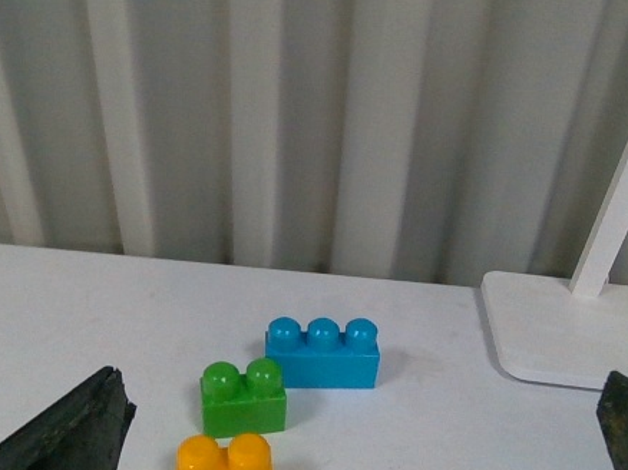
* **true distance point x=562, y=49 to point x=436, y=317 (mm):** 294
* **point x=138, y=53 camera distance (mm):** 590
* **point x=446, y=49 z distance from camera (mm):** 604
* **range point x=224, y=421 to point x=138, y=53 (mm):** 381
* **straight-line distance point x=446, y=49 to point x=145, y=65 (mm):** 309
* **point x=562, y=49 camera range (mm):** 578
